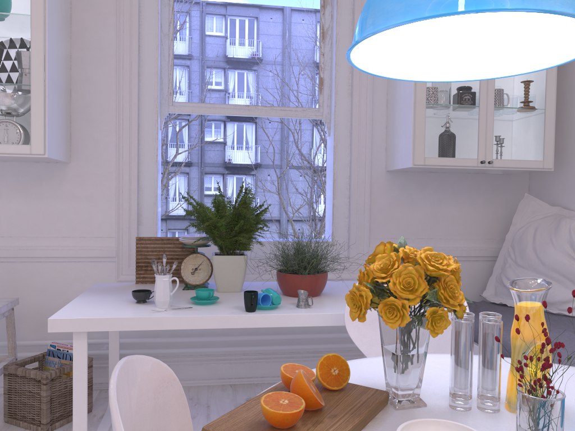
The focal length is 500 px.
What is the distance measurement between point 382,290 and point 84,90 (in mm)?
2278

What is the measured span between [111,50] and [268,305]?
1.72 meters

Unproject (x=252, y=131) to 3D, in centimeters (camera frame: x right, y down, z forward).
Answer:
(-44, -104, 619)

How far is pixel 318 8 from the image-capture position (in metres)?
3.04

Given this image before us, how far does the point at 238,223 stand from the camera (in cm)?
231

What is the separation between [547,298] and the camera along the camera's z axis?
8.54ft

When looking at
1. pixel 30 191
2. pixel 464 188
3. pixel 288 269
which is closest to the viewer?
pixel 288 269

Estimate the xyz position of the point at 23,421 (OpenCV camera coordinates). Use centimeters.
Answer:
(-120, 94, 226)

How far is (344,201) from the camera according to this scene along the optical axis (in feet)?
9.83

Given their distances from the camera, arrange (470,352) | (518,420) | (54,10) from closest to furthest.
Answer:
(518,420), (470,352), (54,10)

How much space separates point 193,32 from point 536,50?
2124 mm

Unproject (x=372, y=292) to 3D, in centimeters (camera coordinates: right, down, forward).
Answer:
(18, 16, 105)

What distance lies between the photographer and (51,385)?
7.34 feet

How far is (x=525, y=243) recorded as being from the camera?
2.81 meters

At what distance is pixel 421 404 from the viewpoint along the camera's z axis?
3.40ft

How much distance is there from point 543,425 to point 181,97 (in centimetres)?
258

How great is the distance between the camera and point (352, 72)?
2.96m

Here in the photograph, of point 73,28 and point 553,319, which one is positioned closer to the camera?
point 553,319

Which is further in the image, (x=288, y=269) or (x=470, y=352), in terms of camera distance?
(x=288, y=269)

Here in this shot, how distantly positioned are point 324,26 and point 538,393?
2.62 metres

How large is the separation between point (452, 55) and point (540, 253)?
1.69 metres

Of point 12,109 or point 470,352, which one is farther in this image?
point 12,109

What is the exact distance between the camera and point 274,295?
1.98m
